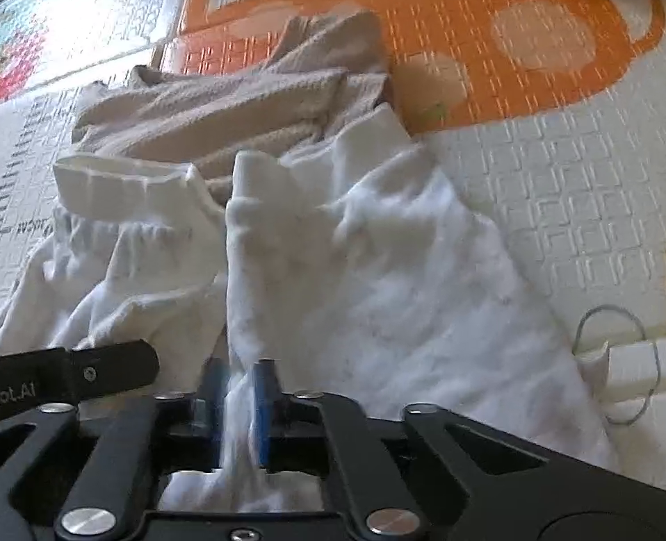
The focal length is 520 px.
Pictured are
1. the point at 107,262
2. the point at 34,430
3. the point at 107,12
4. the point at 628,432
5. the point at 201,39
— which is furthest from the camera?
the point at 107,12

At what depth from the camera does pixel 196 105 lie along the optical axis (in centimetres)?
26.9

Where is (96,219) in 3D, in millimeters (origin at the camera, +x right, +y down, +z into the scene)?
(-110, -24, 225)

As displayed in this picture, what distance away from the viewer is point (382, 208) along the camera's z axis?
0.204 metres

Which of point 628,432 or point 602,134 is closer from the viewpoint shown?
point 628,432

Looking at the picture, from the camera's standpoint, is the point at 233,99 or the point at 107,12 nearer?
the point at 233,99

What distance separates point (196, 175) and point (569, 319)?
0.576 ft

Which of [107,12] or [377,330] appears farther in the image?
[107,12]

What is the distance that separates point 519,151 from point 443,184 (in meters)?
0.077

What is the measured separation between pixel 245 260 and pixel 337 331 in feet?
0.147

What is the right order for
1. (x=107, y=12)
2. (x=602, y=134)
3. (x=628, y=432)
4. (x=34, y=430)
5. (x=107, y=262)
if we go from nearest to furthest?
(x=34, y=430) < (x=628, y=432) < (x=107, y=262) < (x=602, y=134) < (x=107, y=12)

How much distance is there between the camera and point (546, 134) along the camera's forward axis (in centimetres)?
25.3

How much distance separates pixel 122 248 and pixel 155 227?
0.018 metres

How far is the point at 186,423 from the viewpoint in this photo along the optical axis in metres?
0.090

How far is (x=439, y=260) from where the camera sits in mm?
195

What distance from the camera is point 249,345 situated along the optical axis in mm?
184

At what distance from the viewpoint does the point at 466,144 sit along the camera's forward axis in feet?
0.859

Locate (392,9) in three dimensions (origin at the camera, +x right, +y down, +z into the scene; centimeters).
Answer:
(4.7, -17.9, 32.9)

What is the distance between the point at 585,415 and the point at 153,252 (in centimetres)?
18.4

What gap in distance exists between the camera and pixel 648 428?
179mm

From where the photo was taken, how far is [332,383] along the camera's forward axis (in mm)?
190

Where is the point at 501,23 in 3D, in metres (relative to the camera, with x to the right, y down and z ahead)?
(0.115, -0.157, 0.300)

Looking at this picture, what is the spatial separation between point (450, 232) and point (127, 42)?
0.362 metres
